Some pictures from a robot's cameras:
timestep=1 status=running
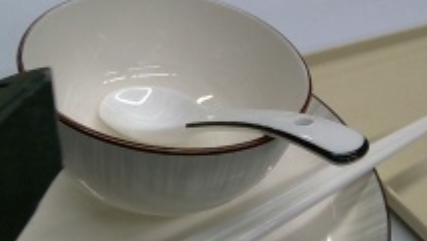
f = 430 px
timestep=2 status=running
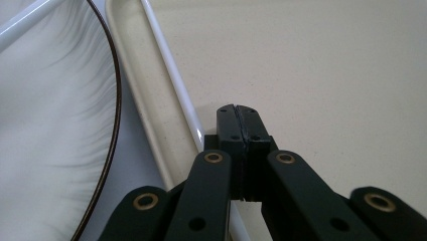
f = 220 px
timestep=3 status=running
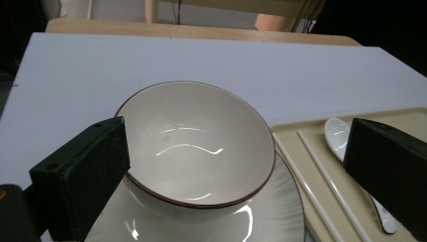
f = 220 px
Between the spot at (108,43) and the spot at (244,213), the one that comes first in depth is the spot at (244,213).
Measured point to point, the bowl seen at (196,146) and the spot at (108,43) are 0.241 meters apart.
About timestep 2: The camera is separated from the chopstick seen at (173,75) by 0.116 meters.
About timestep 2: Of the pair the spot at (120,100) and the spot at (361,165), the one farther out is the spot at (361,165).
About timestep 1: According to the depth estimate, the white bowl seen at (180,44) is 0.224 meters from the camera.
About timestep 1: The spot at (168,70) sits 0.225 meters from the camera.
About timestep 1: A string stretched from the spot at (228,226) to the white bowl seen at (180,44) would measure 0.093 meters.
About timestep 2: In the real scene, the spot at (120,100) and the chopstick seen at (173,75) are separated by 0.047 meters, point to point.
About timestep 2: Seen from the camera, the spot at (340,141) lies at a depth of 0.137 meters.
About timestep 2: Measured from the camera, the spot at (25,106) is 0.089 meters away.
